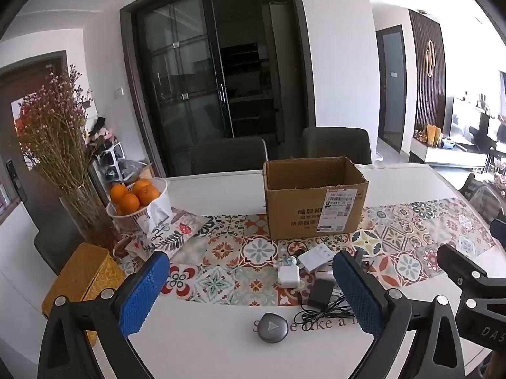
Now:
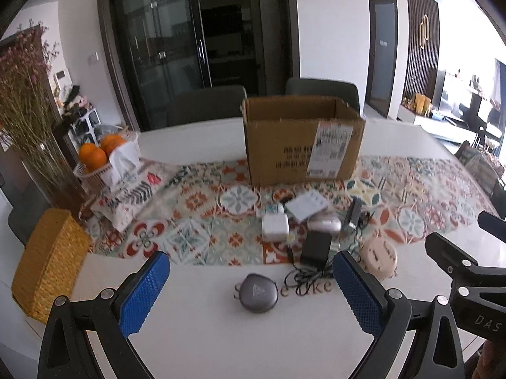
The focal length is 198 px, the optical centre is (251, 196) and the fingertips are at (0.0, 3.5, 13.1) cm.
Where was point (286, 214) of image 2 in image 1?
[298, 266]
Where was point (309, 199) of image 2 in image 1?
[318, 252]
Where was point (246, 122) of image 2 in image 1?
[267, 188]
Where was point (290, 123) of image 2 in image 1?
[304, 190]
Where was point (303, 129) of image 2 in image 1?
[314, 195]
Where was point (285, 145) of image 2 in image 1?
[299, 208]
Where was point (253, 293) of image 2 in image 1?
[268, 327]
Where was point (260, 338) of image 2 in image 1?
[271, 362]
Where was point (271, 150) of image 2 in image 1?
[287, 212]
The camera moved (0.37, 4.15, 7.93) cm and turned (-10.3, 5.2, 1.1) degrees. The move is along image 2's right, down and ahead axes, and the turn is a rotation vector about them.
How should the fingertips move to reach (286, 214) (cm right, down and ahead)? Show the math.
In image 1: (298, 266)
Lens distortion: too large to triangulate
Depth by eye ~ 35.3 cm
Right of the camera ~ 6.5 cm
Down from the camera ~ 3.3 cm
From the fingertips = (right, down, depth) - fingertips = (6.5, 3.3, 35.3) - (0.0, 3.5, 13.1) = (6.5, -0.2, 22.2) cm
If I closed now, would that point be between the fingertips? no
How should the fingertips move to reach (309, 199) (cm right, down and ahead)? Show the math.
In image 1: (318, 252)
Lens distortion: too large to triangulate
Depth by eye ~ 36.8 cm
Right of the camera ~ 11.1 cm
Down from the camera ~ 0.6 cm
From the fingertips = (right, down, depth) - fingertips = (11.1, 0.6, 36.8) - (0.0, 3.5, 13.1) = (11.1, -2.9, 23.7) cm
If I closed now, would that point be between the fingertips? no
